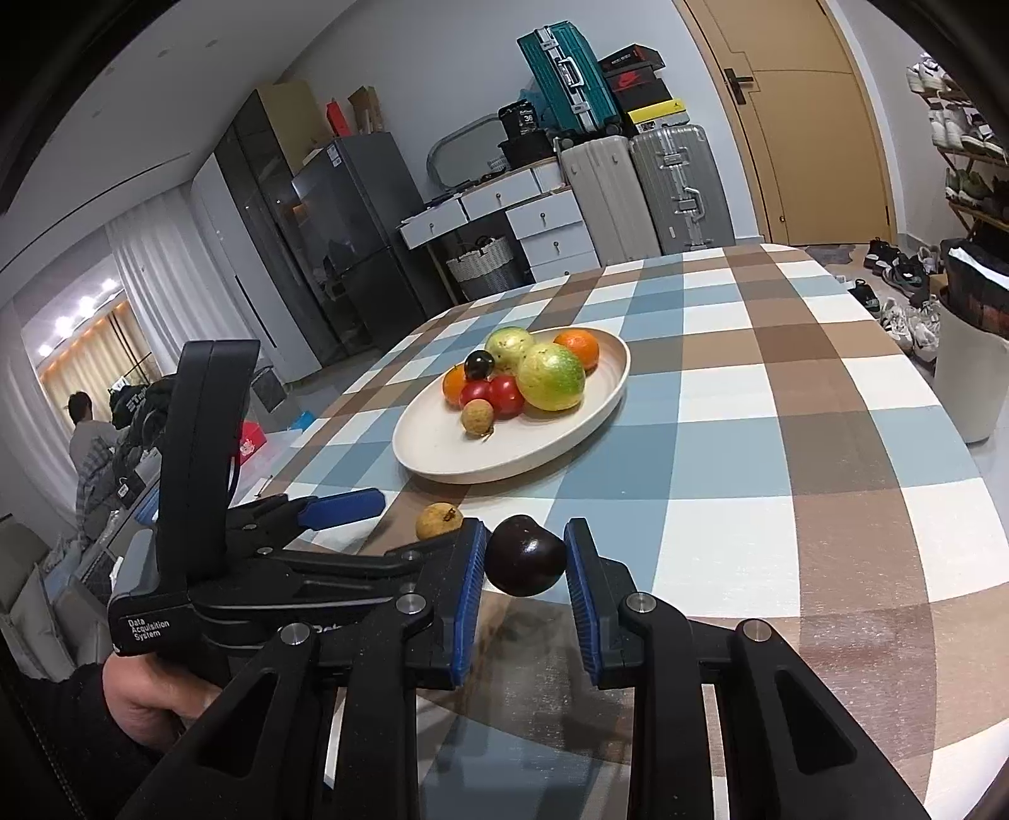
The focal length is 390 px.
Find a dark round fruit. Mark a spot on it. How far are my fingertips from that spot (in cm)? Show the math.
Where the fingertips would meet: at (526, 543), depth ≈ 12.9 cm
Dark round fruit: at (527, 559), depth ≈ 11.6 cm
Ahead = object depth - fingertip depth = 11.6 - 12.9 = -1.3 cm
Right of the fingertips ≈ 0.0 cm
Down from the fingertips ≈ 0.1 cm
Total distance = √(ahead² + right² + down²) = √((-1.3)² + 0.0² + 0.1²) = 1.3 cm
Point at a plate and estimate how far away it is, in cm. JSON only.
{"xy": [432, 445], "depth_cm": 31.7}
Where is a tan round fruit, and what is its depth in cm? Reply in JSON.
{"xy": [436, 519], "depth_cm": 20.8}
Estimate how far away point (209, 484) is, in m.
0.094
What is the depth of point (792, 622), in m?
0.112
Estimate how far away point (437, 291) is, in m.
2.224
